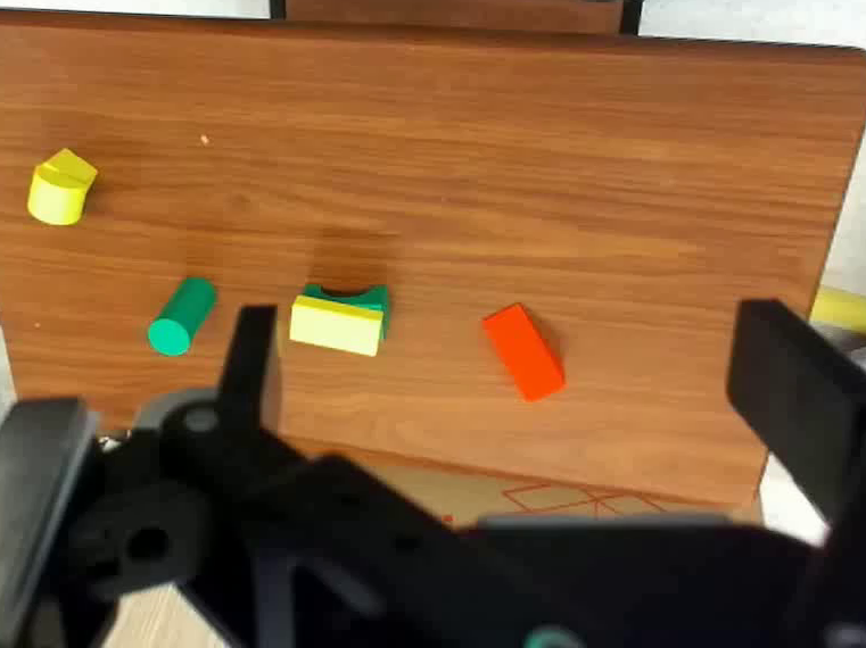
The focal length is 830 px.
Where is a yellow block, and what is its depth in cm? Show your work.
Location: (336, 325)
Edges: (290, 316), (380, 334)
Size in pixels = √((380 - 290)² + (334 - 316)²) = 92 px
Physical size ≈ 6.3 cm
Distance from the camera = focal length · physical size / size in pixels = 830 · 6.3 / 92 = 56.8 cm
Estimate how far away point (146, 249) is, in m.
0.620
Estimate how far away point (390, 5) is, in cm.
90.9
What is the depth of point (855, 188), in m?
1.175
